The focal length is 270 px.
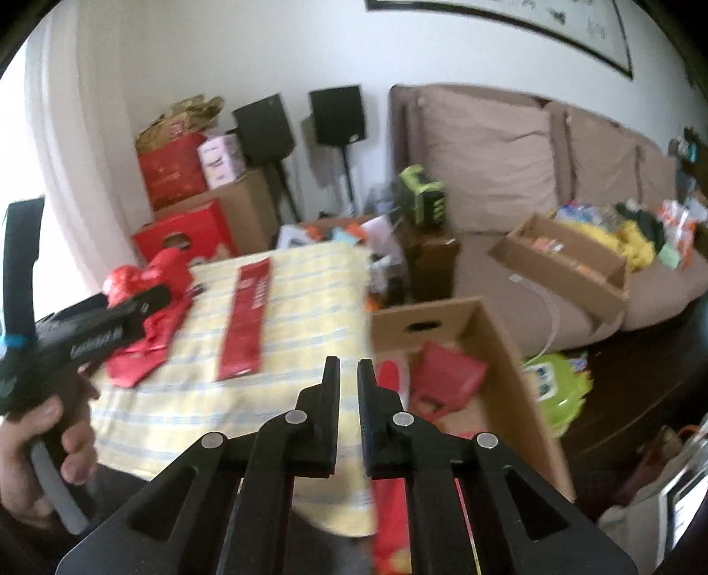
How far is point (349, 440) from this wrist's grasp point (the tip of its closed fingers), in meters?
0.127

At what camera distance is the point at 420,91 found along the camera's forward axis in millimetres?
728

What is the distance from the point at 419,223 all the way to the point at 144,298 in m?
0.504

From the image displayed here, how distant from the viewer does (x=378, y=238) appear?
0.823 meters

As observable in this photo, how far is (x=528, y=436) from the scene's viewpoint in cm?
27.3

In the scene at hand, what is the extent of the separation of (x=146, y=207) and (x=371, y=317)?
83.8 centimetres

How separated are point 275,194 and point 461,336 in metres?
0.946

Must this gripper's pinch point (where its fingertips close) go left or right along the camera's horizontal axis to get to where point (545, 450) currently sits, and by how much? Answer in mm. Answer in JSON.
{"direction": "right", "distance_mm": 241}

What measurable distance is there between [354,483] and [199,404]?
192mm

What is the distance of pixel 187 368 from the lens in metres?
0.305

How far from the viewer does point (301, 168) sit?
1098mm

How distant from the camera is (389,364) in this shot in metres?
0.483

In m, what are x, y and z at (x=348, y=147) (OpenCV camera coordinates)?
(0.002, -0.622, 1.045)

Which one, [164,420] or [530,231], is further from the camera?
[530,231]

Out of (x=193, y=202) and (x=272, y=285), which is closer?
(x=272, y=285)

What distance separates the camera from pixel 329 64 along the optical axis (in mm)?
802

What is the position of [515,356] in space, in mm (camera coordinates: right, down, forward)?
(249, 93, 341)

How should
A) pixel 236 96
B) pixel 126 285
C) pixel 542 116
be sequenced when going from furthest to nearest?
pixel 236 96, pixel 542 116, pixel 126 285

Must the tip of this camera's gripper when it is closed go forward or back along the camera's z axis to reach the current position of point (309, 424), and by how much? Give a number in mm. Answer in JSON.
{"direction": "back", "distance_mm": 55}

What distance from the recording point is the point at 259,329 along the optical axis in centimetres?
32.7

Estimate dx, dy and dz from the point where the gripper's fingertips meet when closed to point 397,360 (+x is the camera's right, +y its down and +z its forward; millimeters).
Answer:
(96, 94, 386)

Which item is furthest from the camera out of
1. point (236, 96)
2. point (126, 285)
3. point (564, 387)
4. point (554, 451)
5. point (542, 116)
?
point (236, 96)

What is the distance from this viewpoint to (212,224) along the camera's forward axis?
2.340 ft

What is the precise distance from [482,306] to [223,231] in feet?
2.422

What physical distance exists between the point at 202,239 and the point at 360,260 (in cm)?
54.6

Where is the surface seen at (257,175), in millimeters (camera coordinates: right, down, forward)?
(-316, -415, 858)

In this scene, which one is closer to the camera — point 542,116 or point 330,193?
point 542,116
